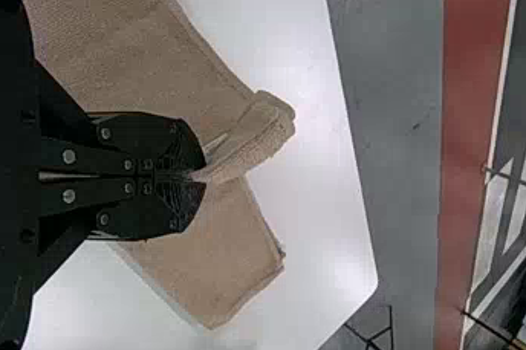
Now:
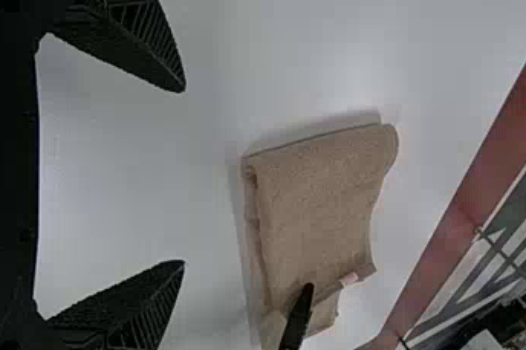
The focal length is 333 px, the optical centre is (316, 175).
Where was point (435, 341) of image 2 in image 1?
[501, 301]
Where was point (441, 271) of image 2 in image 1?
[469, 226]
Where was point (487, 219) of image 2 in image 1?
[488, 154]
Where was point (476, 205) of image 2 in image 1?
[469, 144]
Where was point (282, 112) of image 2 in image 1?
out of view
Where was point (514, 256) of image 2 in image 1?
out of view
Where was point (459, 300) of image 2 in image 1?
[504, 249]
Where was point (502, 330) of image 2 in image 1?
out of view
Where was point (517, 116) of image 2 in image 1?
[463, 37]
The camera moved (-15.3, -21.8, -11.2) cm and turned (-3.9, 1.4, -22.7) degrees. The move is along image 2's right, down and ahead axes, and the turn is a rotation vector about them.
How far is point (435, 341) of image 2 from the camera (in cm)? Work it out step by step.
Match in image 1: (501, 301)
Lens distortion: small
With the camera's turn undone = (501, 301) rotated by (3.9, -1.4, 22.7) degrees = (430, 332)
Disparity in y = 332 - 341 = -9 px, too small to triangulate
Depth: about 696.9 cm
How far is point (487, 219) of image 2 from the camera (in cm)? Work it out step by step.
Match in image 1: (488, 154)
Lens distortion: small
With the camera's turn undone = (488, 154) rotated by (3.9, -1.4, 22.7) degrees = (477, 198)
Disparity in y = 198 - 219 = -21 px
Pixels from centre = 198 - 175 = 23 px
Depth = (focal length * move down - pixels from centre * move ahead) / disparity = (333 * (-21.8) - 23 * (-11.2)) / (-21) = (-7259.4 - (-257.6)) / (-21) = -7001.8 / (-21) = 333.4 cm
